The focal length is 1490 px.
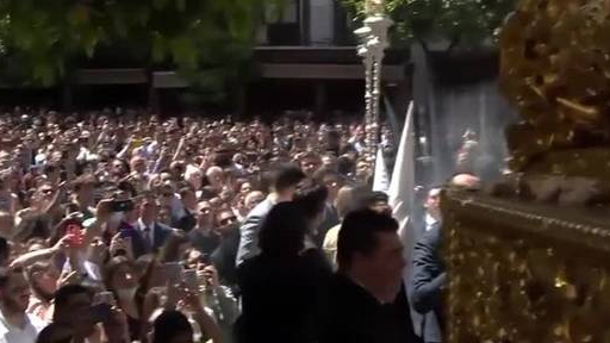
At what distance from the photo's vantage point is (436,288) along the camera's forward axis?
19.6 feet

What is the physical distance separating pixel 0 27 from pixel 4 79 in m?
32.9

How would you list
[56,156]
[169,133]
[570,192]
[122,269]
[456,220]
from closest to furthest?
[570,192] → [456,220] → [122,269] → [56,156] → [169,133]

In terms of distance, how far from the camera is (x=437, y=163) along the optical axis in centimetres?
1336

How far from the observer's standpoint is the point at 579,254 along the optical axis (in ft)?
6.64

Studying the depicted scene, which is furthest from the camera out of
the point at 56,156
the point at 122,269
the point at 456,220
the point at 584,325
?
the point at 56,156

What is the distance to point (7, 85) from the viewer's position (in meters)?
37.9

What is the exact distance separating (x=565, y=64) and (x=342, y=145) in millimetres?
20368

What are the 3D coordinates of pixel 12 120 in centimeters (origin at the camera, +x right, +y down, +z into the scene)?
(-597, -103, 3002)

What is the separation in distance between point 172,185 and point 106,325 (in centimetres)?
803

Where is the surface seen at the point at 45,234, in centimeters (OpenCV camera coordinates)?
(-185, 45, 1056)

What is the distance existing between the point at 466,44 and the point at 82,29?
28148 millimetres

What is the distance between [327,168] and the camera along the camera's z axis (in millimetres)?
13914

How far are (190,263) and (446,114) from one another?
4.66 metres

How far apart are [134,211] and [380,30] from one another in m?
4.12

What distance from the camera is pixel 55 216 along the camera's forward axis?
11.4m

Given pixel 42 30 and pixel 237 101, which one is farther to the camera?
pixel 237 101

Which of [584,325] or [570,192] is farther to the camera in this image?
[570,192]

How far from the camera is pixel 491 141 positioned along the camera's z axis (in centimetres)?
1022

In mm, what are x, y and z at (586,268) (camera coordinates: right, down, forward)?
(373, 128, 2005)

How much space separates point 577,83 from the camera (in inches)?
111

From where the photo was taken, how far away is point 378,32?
14429mm
